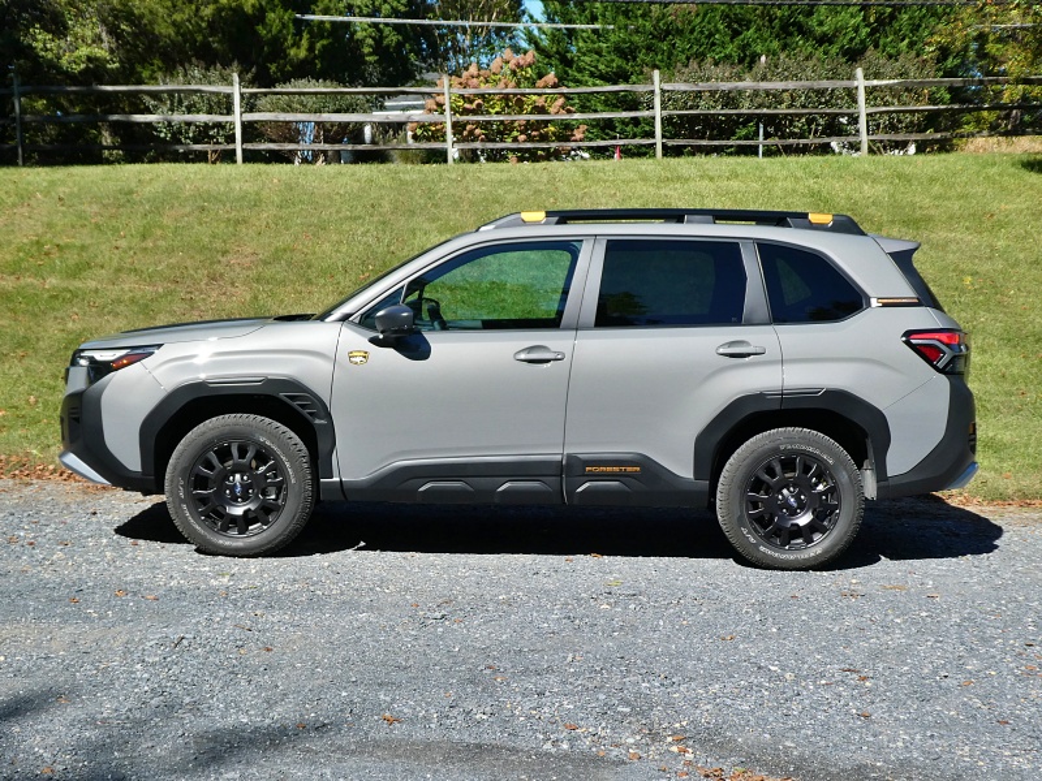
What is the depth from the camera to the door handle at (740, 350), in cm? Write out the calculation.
Opposite edges: (715, 349), (765, 349)
Physical size parallel to the image plane ≈ 23.9 cm
Size in the image = 765 - 715 = 50 px
Focal length ≈ 1410 px
Depth = focal length · physical size / size in the image = 1410 · 23.9 / 50 = 674.0 cm
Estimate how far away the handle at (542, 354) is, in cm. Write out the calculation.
Opposite edges: (514, 355), (565, 355)
Physical size parallel to the image plane ≈ 24.6 cm
Size in the image = 565 - 514 = 51 px
Depth = focal length · physical size / size in the image = 1410 · 24.6 / 51 = 680.1 cm
